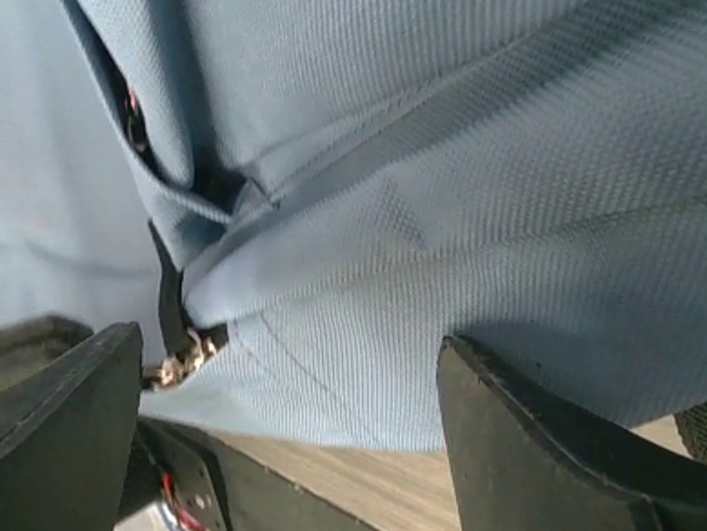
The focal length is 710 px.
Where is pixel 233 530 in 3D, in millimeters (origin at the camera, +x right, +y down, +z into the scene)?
(-79, 174, 464)

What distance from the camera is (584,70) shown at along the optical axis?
0.343 feet

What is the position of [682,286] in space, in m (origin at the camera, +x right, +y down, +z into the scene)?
(0.051, 0.003, 0.114)

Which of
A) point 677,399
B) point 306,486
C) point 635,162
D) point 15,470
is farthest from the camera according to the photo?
point 306,486

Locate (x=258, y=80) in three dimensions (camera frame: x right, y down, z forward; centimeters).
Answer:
(-2.0, -3.9, 14.9)

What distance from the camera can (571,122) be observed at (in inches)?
4.20

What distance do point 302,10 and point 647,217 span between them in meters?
0.070

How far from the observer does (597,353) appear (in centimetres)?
12.8

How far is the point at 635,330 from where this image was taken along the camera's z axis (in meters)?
0.122

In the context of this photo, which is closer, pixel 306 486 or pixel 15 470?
pixel 15 470

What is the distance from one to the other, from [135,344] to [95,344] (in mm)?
14

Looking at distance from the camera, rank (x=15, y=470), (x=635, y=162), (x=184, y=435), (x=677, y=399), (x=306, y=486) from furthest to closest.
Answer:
(x=184, y=435), (x=306, y=486), (x=677, y=399), (x=635, y=162), (x=15, y=470)

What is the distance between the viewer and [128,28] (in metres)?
0.150

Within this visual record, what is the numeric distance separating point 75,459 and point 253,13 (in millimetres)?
90

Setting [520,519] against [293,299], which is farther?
[293,299]

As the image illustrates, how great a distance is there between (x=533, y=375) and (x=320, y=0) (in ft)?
0.261

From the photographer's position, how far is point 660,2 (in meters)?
0.096

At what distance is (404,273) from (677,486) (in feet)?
0.251

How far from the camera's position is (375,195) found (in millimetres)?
137

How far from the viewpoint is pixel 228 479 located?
1.456 feet

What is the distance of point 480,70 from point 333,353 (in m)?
0.078

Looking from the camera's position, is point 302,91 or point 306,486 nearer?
point 302,91

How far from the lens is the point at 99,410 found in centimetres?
11.6
